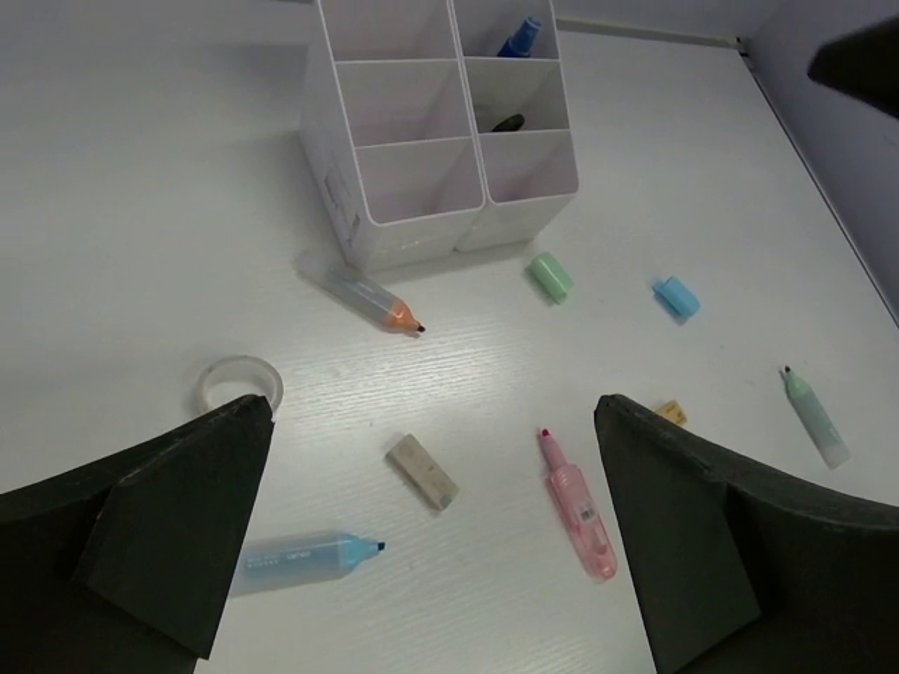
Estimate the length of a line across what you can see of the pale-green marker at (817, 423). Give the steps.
Real span: about 10.5 cm
Edge pixels: (785, 368), (841, 464)
Apparent span = sqrt((841 - 785)^2 + (464 - 368)^2) = 111 px
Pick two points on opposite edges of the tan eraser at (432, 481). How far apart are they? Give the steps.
Real span: about 5.4 cm
Edge pixels: (398, 444), (452, 502)
Apparent span = sqrt((452 - 398)^2 + (502 - 444)^2) = 79 px
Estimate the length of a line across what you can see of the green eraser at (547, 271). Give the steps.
Real span: about 4.4 cm
Edge pixels: (535, 257), (568, 295)
Apparent span = sqrt((568 - 535)^2 + (295 - 257)^2) = 50 px
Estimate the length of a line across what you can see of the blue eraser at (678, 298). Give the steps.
Real span: about 4.4 cm
Edge pixels: (661, 281), (693, 313)
Apparent span = sqrt((693 - 661)^2 + (313 - 281)^2) = 45 px
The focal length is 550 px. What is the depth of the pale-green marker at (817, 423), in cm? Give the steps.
Distance from the camera = focal length * real span / apparent span = 550 * 10.5 / 111 = 52.0 cm
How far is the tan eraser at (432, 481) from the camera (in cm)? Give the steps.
Distance from the camera = focal length * real span / apparent span = 550 * 5.4 / 79 = 37.6 cm
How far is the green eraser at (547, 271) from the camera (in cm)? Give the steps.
Distance from the camera = focal length * real span / apparent span = 550 * 4.4 / 50 = 48.4 cm
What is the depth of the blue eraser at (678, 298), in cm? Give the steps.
Distance from the camera = focal length * real span / apparent span = 550 * 4.4 / 45 = 53.8 cm
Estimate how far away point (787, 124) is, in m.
0.77
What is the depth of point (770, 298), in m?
0.59
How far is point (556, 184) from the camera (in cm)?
46.5
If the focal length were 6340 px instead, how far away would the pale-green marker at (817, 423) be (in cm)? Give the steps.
Distance from the camera = focal length * real span / apparent span = 6340 * 10.5 / 111 = 599.7 cm
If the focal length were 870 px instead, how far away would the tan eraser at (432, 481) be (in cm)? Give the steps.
Distance from the camera = focal length * real span / apparent span = 870 * 5.4 / 79 = 59.5 cm
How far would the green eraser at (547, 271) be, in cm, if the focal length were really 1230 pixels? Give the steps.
Distance from the camera = focal length * real span / apparent span = 1230 * 4.4 / 50 = 108.2 cm
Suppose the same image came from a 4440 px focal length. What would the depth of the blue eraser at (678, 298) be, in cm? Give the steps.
Distance from the camera = focal length * real span / apparent span = 4440 * 4.4 / 45 = 434.1 cm
